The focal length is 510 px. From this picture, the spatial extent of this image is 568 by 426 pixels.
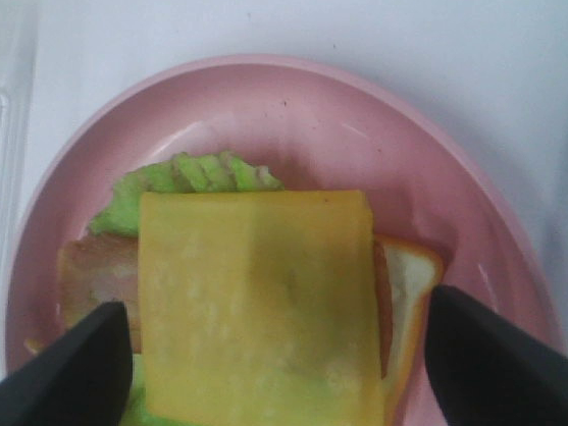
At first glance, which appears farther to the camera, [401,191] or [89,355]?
[401,191]

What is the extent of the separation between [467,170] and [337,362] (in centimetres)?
6.7

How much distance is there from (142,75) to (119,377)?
0.145m

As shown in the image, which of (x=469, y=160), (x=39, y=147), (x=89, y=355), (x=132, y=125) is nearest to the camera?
(x=89, y=355)

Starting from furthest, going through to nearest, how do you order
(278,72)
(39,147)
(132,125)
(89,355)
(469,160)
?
(39,147), (132,125), (278,72), (469,160), (89,355)

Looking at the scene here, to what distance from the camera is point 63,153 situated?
0.192m

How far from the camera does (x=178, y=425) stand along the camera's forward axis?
0.183 m

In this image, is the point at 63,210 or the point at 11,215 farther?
the point at 11,215

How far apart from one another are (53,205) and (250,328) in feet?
0.322

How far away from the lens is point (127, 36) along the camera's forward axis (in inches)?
8.68

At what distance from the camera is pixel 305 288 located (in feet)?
0.508

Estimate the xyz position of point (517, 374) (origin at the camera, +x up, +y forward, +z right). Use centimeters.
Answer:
(-2.6, 8.4, 3.7)

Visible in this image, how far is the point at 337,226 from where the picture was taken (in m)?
0.151

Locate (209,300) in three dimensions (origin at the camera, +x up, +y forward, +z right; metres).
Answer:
(-0.028, 0.166, -0.024)

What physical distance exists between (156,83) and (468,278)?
123 mm

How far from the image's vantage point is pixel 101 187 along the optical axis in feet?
0.680

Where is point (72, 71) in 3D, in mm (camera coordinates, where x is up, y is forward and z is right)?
(65, 232, -97)

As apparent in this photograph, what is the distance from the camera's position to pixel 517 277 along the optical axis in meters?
0.144

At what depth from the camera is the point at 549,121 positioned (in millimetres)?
163

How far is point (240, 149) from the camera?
19.3 centimetres

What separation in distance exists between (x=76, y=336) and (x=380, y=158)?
4.36 inches

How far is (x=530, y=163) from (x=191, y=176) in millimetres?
111
